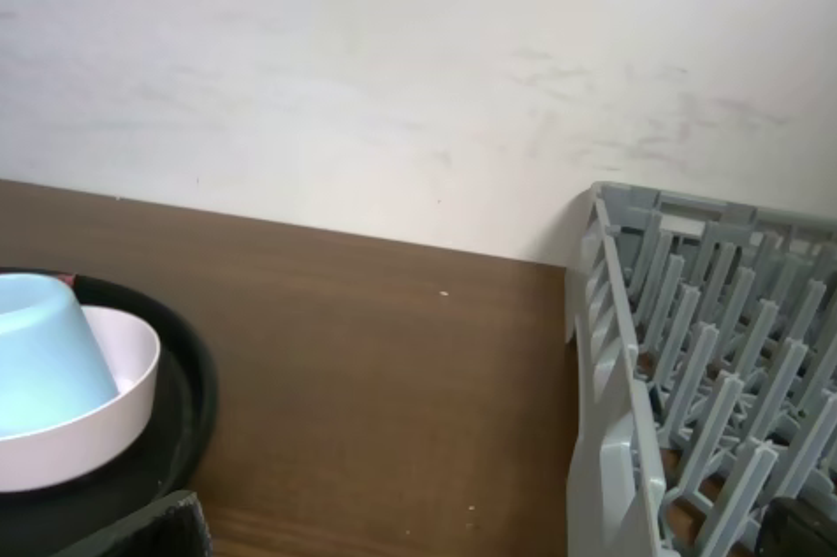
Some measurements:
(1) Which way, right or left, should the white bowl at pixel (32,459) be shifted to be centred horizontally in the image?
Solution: right
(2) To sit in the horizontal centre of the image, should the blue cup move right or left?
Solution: right
